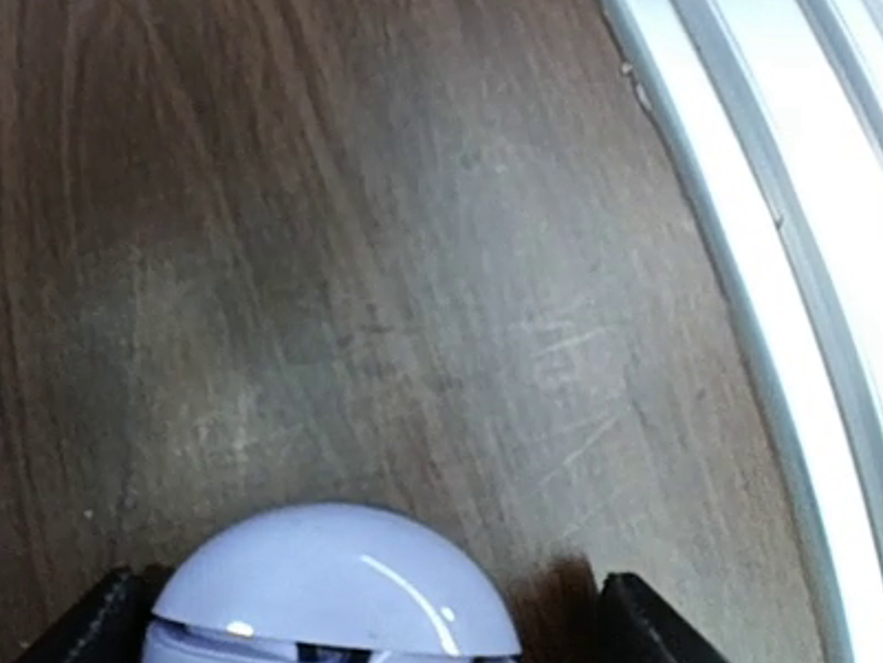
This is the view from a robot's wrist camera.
Q: I need to line up with the lilac charging case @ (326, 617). How far sideways in metres?
A: 0.006 to the left
